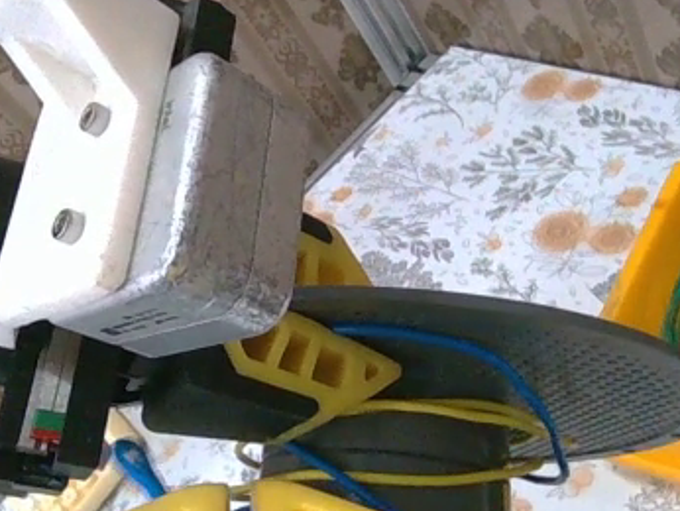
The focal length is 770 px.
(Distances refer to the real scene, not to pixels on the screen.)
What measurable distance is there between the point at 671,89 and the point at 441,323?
0.538m

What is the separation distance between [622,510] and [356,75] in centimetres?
57.9

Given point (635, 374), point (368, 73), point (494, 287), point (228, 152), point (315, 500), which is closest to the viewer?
point (315, 500)

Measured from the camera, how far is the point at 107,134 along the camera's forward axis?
0.117m

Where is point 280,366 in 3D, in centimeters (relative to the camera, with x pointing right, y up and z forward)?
(-1.5, -2.7, 18.9)

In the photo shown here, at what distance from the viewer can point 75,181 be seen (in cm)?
12.0

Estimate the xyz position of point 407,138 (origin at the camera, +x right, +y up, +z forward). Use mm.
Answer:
(66, 118, 784)

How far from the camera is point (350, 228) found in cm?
74.0

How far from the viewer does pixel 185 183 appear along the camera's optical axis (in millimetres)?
108

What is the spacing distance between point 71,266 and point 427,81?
750mm

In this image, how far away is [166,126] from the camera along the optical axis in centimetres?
11.4

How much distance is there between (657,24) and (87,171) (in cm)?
58.7

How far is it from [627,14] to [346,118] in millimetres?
365

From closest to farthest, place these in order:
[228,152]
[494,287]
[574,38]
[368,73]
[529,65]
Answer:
[228,152] < [494,287] < [574,38] < [529,65] < [368,73]

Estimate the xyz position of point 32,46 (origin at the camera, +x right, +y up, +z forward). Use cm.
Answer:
(-5.1, 3.5, 12.0)

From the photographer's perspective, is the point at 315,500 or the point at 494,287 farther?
the point at 494,287

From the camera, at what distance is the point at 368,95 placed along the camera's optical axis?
92.1 cm

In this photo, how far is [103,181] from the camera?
113 mm

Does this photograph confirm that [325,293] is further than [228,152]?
Yes

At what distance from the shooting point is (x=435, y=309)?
0.188 m

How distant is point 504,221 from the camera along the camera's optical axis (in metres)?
0.650

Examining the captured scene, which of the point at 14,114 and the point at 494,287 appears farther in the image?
the point at 14,114
